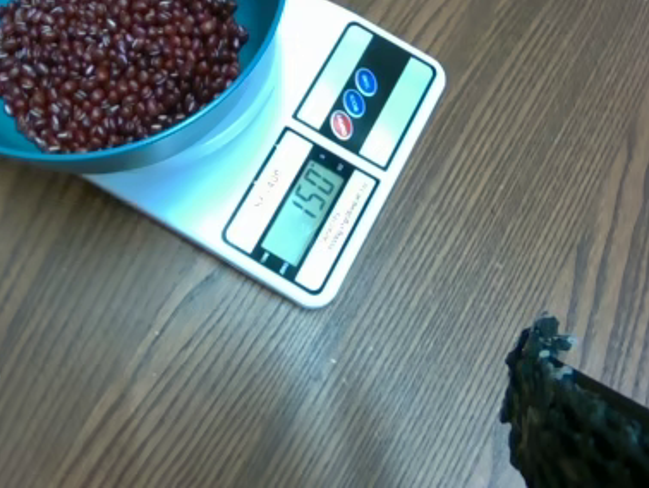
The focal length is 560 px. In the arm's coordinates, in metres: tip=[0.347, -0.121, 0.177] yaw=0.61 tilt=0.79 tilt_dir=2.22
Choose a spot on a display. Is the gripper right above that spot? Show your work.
Display: at (315, 193)
Spot straight below the gripper: (261, 376)
Error right in the image ≈ 0.027 m
Error up in the image ≈ 0.087 m
Image right, in the arm's axes = (cos(yaw), sin(yaw)) = (cos(0.61), sin(0.61)) = (0.820, 0.573)
Image up, in the arm's axes = (-sin(yaw), cos(yaw)) = (-0.573, 0.820)
Move = error right × image right + error up × image up = 0.027 × (0.820, 0.573) + 0.087 × (-0.573, 0.820) = (-0.028, 0.087) m
Target = tip + move = (0.347, -0.121) + (-0.028, 0.087) = (0.319, -0.034) m
Distance to move = √((-0.028)² + 0.087²) = 0.091 m
Lined up (within 0.02 m)? 0.091 ≥ 0.02, so no
